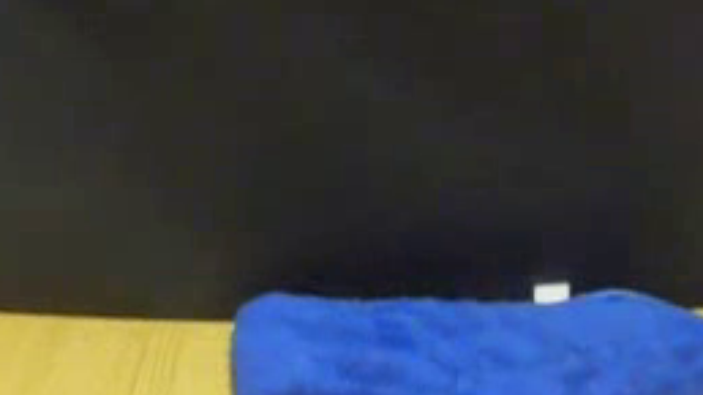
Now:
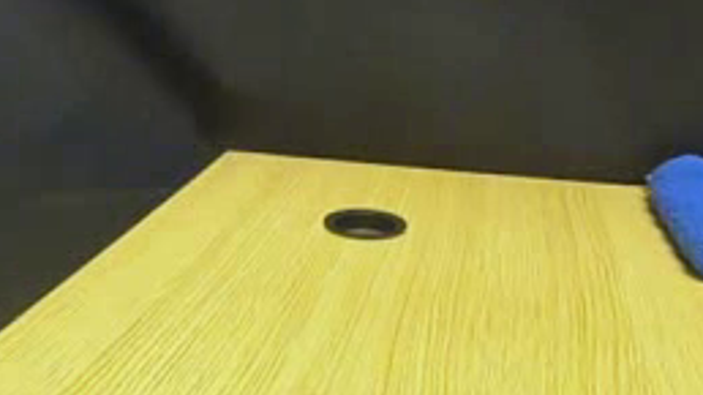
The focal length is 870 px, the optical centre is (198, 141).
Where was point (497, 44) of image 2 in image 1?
[64, 187]
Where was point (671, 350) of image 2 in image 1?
out of view
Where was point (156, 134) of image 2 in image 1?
out of view
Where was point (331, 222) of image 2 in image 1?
out of view
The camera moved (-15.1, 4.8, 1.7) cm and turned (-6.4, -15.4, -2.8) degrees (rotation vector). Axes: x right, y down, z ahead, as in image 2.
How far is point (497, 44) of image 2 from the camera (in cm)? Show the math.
Match in image 1: (64, 187)
Lens distortion: too large to triangulate
Depth by eye ≈ 62.4 cm
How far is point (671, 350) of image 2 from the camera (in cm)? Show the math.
Match in image 1: out of view, so can't triangulate
Depth by eye ≈ 37.7 cm
